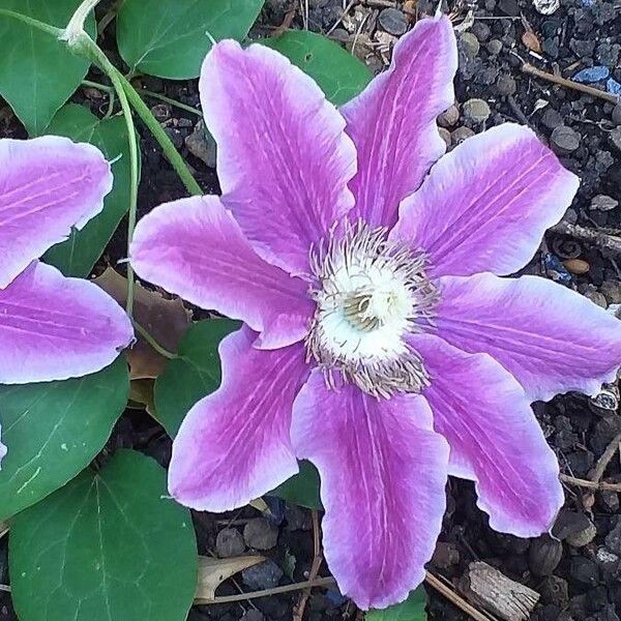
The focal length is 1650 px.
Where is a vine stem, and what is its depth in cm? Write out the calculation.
Position in the image: (100, 59)
Endpoints: (91, 0), (131, 314)
Size in pixels = √((131 − 91)² + (314 − 0)²) = 317 px
True size ≈ 8.1 cm
Depth = focal length × true size / size in pixels = 1650 × 8.1 / 317 = 42.2 cm
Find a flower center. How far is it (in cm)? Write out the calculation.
Position in the image: (368, 311)
Endpoints: (360, 222), (377, 395)
Size in pixels = √((377 − 360)² + (395 − 222)²) = 174 px
True size ≈ 4.3 cm
Depth = focal length × true size / size in pixels = 1650 × 4.3 / 174 = 40.8 cm
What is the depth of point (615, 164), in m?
0.522
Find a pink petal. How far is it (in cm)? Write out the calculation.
Position in the image: (374, 485)
Endpoints: (351, 386), (398, 599)
Size in pixels = √((398 − 351)² + (599 − 386)²) = 218 px
True size ≈ 5.3 cm
Depth = focal length × true size / size in pixels = 1650 × 5.3 / 218 = 40.1 cm
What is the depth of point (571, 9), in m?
0.532
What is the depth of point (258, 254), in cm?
39.1
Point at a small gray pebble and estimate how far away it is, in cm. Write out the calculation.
Position in the image: (202, 145)
Endpoints: (195, 127), (211, 167)
Size in pixels = √((211 − 195)² + (167 − 127)²) = 43 px
True size ≈ 1.3 cm
Depth = focal length × true size / size in pixels = 1650 × 1.3 / 43 = 49.9 cm
